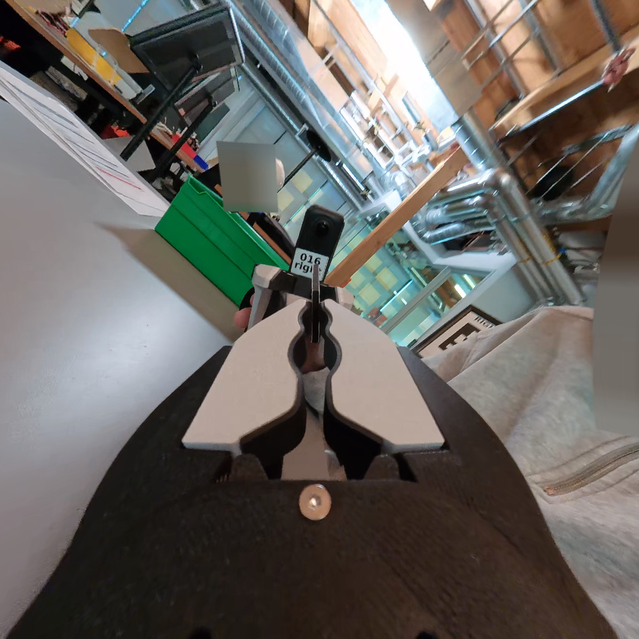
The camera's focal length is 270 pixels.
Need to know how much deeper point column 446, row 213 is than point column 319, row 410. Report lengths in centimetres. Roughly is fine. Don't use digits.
two hundred seventy-five centimetres
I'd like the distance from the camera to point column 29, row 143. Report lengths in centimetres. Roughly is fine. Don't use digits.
thirty-two centimetres
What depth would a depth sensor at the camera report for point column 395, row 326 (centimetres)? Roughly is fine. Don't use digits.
four hundred twenty-four centimetres
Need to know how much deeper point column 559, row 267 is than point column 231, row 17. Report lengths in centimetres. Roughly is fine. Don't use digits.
one hundred sixty-four centimetres
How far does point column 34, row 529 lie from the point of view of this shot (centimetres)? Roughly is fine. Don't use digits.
ten centimetres
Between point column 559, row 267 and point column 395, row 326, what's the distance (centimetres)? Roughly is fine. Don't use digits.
two hundred twelve centimetres
